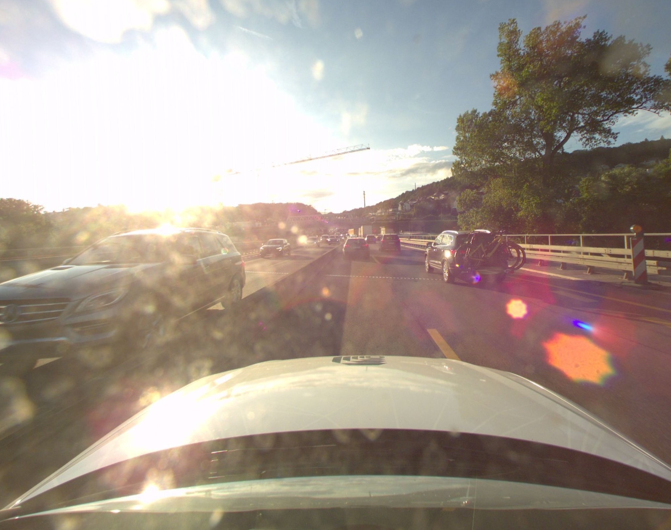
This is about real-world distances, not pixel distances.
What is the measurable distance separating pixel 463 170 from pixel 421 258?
2555 centimetres

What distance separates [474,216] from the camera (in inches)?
1538

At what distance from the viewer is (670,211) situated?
2521cm

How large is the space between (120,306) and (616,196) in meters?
44.0

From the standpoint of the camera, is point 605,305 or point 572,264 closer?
point 605,305

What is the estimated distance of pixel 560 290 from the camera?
7.90 m

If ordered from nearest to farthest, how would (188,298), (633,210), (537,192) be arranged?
1. (188,298)
2. (633,210)
3. (537,192)

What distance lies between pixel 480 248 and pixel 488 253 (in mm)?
274

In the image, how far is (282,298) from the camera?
7278 mm

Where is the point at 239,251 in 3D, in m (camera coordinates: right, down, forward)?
(-2.30, -0.35, 7.90)

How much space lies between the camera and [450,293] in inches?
318

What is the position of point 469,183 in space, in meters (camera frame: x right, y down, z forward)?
(17.00, -10.29, 39.14)

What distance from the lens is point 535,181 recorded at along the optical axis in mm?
36293

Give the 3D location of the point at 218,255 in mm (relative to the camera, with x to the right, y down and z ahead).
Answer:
(-2192, -201, 6216)

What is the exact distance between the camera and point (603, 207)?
107ft

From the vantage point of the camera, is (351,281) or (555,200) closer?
(351,281)

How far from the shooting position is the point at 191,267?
557cm

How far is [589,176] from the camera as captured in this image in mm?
58108

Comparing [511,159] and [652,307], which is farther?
[511,159]

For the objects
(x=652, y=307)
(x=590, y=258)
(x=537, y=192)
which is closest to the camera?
(x=652, y=307)

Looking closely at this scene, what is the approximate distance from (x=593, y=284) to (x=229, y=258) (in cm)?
932

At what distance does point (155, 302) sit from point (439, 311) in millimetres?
4906

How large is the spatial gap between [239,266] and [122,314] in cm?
291
